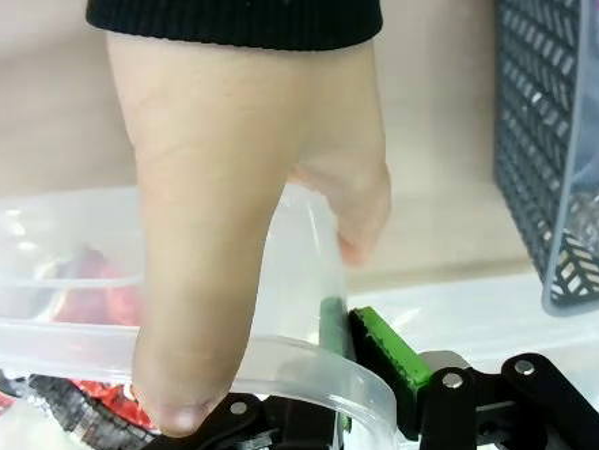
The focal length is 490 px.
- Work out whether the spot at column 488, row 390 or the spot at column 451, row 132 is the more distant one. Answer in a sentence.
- Between the spot at column 488, row 390 and the spot at column 451, row 132, the object deeper in the scene is the spot at column 451, row 132.
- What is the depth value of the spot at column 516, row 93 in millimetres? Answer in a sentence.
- The camera is separated from the spot at column 516, row 93 by 275 millimeters.
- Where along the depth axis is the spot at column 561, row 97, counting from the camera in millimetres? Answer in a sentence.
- Measured from the camera, the spot at column 561, row 97 is 209 millimeters away.
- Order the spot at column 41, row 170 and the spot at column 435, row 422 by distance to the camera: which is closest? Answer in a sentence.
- Between the spot at column 435, row 422 and the spot at column 41, row 170, the nearer to the camera turns out to be the spot at column 435, row 422.
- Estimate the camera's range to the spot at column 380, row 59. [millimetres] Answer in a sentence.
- The range from the camera to the spot at column 380, row 59 is 300 millimeters.
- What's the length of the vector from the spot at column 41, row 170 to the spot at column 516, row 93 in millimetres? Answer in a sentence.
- As the crow flies, the spot at column 41, row 170 to the spot at column 516, row 93 is 338 millimeters.
